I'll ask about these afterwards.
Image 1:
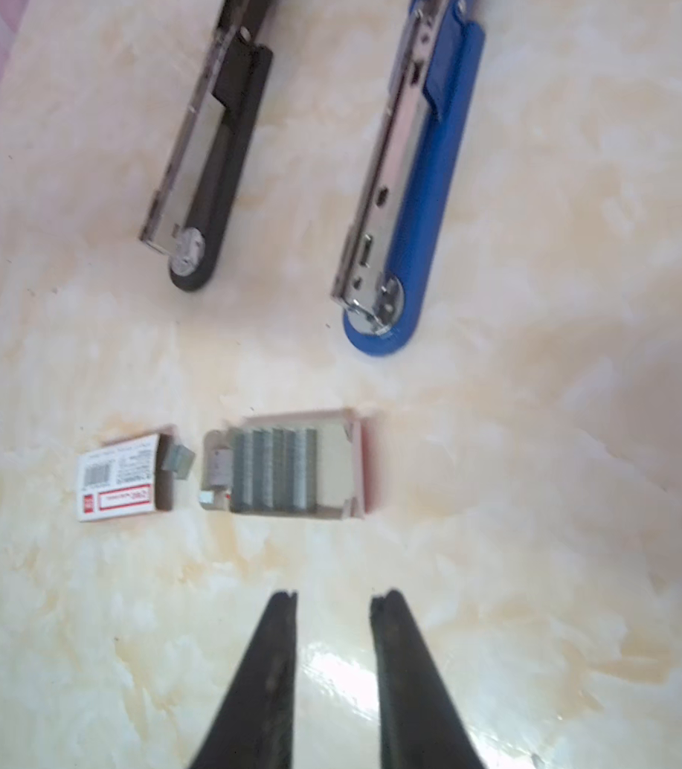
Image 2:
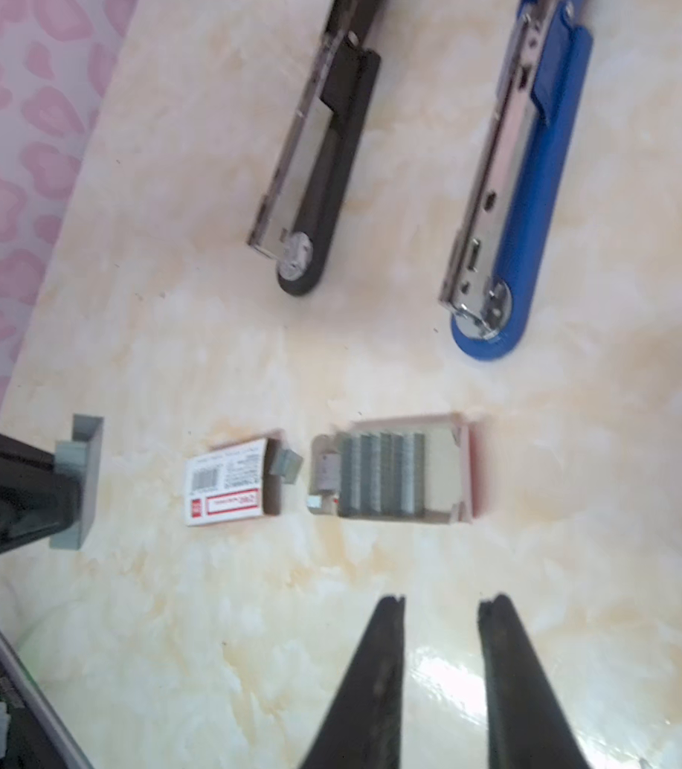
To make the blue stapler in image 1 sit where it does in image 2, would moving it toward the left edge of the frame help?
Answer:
no
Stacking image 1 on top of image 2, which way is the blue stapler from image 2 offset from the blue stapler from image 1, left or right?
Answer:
right
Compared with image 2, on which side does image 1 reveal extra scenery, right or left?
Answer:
right
